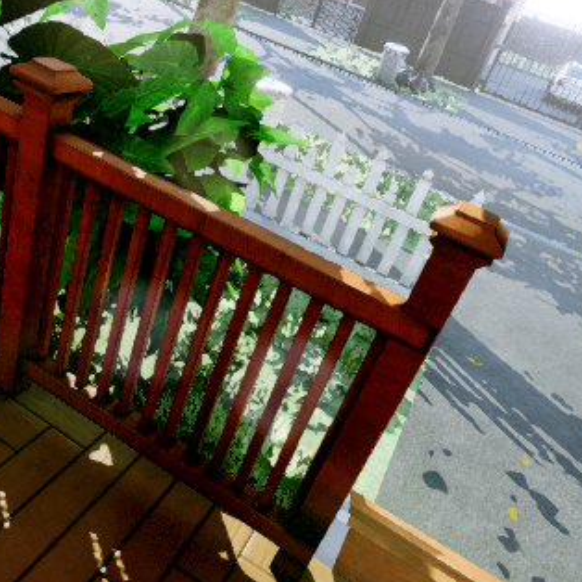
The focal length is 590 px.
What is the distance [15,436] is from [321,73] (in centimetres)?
1381

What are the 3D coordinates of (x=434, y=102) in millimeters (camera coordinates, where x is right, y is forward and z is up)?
(3687, 15567, 4949)

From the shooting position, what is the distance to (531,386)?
16.0ft

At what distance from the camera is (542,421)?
14.6 feet

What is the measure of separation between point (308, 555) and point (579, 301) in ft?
19.9

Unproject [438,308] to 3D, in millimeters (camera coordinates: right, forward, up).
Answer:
(298, 1255, -32)

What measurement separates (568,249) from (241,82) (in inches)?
281

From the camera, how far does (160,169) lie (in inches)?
89.7

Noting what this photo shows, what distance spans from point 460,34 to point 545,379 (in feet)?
51.8

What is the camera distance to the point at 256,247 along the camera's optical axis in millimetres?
1350

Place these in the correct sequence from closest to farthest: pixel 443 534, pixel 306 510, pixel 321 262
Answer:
pixel 321 262 → pixel 306 510 → pixel 443 534

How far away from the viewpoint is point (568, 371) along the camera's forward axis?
531 centimetres

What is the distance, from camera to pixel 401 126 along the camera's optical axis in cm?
1189

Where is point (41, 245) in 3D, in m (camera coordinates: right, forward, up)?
(-0.72, 1.65, 0.13)

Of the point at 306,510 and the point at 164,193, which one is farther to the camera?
the point at 306,510

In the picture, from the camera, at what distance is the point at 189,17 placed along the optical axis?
1525cm

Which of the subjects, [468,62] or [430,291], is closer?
[430,291]

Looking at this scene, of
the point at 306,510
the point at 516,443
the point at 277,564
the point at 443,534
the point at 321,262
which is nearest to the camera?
the point at 321,262

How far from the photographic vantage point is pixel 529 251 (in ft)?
25.9

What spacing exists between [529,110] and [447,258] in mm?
19128

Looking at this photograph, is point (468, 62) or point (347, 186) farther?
point (468, 62)

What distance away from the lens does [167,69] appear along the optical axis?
2.67 meters

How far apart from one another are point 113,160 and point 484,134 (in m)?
13.9
